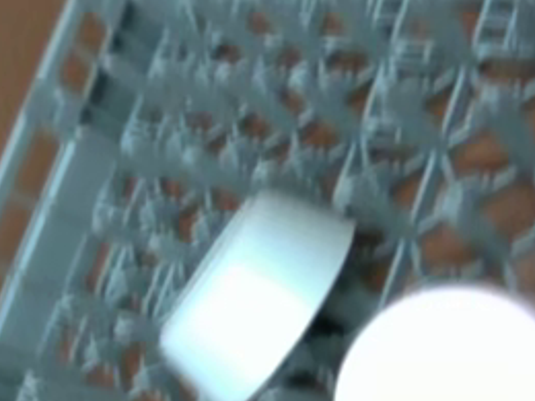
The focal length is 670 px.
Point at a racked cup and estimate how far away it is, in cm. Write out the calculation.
Location: (256, 295)
Edges: (194, 385), (315, 204)
Size in the image = √((315 - 194)² + (385 - 204)²) = 218 px
True size ≈ 10.6 cm
Distance = focal length × true size / size in the image = 670 × 10.6 / 218 = 32.6 cm
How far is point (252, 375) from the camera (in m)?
0.293
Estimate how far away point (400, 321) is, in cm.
27.4
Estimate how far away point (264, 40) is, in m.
0.461
